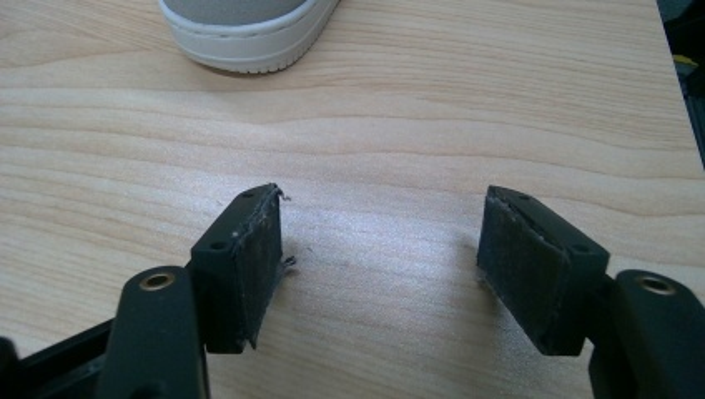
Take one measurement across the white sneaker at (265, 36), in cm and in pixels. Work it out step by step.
Real size ≈ 5.3 cm
Edge pixels: (175, 36), (316, 36)
Apparent size = 316 − 175 = 141 px
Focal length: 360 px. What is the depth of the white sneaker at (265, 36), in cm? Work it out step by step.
Depth = focal length × real size / apparent size = 360 × 5.3 / 141 = 13.5 cm
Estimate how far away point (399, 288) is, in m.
0.106
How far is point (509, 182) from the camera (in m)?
0.124
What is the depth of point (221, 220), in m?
0.075
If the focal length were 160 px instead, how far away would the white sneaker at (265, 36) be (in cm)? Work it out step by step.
Depth = focal length × real size / apparent size = 160 × 5.3 / 141 = 6.0 cm
